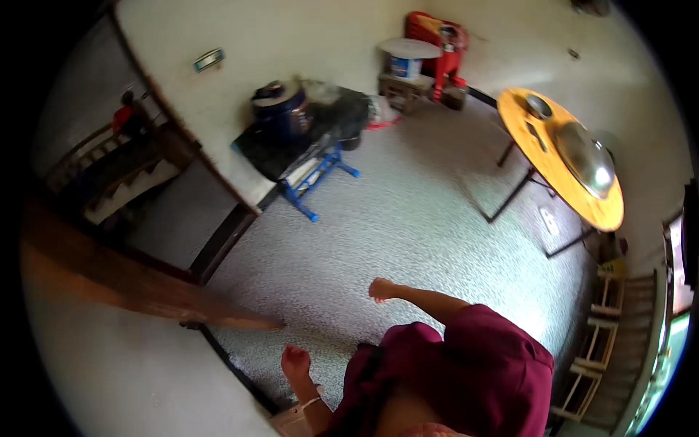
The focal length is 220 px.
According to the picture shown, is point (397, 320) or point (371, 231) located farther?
point (371, 231)

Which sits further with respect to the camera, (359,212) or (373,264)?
(359,212)

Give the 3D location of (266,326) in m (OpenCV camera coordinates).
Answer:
(-0.634, 0.635, 1.322)

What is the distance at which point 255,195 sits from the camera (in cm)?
147.0

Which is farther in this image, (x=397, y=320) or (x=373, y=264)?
(x=373, y=264)

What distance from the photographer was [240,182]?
1.22 m

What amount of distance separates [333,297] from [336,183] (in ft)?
2.84

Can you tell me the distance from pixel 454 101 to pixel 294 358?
245.8cm

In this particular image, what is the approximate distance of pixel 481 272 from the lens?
1.38 meters

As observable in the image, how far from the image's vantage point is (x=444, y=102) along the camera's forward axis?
1.86 metres

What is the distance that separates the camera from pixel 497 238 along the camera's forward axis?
1459 mm

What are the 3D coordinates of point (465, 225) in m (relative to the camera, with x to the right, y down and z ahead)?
(0.768, -0.055, 1.506)

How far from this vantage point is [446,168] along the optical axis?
1.72 meters

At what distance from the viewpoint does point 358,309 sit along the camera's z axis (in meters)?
1.35

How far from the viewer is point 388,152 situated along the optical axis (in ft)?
5.86

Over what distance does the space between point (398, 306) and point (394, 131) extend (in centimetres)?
149.1

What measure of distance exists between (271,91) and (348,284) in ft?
3.93

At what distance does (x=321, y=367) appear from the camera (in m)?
1.20

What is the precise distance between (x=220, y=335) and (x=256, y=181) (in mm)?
1156

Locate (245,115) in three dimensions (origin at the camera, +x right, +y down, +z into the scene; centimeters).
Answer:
(-58.8, -60.2, 91.4)

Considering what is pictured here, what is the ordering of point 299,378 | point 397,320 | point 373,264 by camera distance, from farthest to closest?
1. point 373,264
2. point 397,320
3. point 299,378

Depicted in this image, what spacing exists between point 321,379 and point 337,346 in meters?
0.25

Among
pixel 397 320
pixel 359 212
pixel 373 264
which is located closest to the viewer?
pixel 397 320
